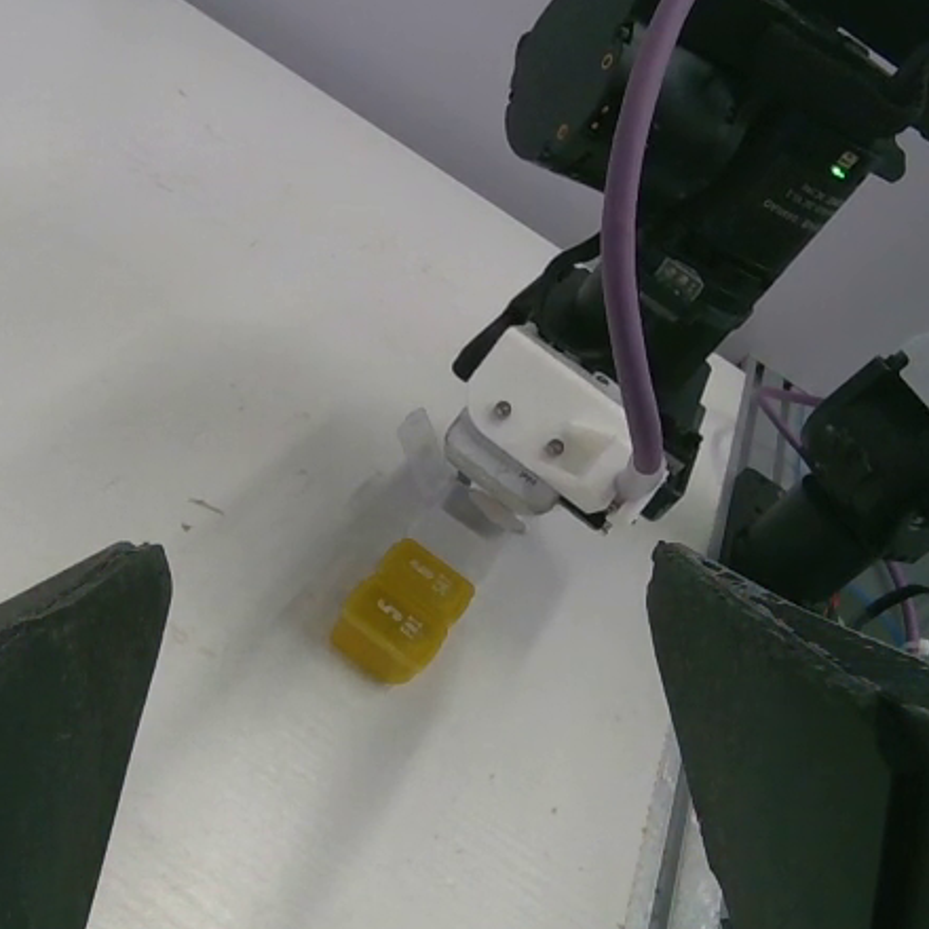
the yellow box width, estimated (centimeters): 4.1
